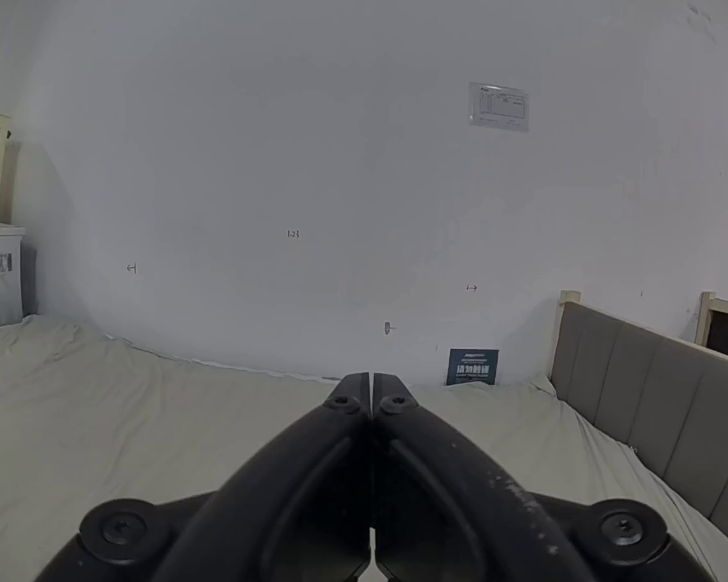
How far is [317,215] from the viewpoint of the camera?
3.825 ft

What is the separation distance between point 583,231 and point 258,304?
1.189 metres

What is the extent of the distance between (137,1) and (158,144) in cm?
74.1

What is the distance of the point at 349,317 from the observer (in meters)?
1.218

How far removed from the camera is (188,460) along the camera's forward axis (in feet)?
2.093

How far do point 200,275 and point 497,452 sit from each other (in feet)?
3.537

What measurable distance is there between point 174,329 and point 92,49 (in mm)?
1307

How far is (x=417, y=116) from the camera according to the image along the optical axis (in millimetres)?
1100

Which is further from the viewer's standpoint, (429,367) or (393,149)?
(429,367)

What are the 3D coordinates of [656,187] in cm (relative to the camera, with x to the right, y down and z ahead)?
(119.2, -36.2, 110.7)

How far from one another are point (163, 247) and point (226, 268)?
269mm

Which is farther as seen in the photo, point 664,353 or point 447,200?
point 447,200

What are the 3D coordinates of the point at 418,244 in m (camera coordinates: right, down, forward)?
(0.179, -0.151, 1.174)

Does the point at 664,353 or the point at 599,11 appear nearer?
the point at 664,353

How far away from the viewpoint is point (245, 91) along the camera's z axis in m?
1.096

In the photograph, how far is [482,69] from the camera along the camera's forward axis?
3.481ft

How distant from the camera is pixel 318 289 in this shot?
1206 mm

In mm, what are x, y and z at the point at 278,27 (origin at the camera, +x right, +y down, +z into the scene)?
(-329, -942, 1047)

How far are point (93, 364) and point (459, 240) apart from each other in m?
1.243

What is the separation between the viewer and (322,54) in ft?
3.496

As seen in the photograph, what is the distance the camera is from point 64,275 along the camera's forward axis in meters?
1.242
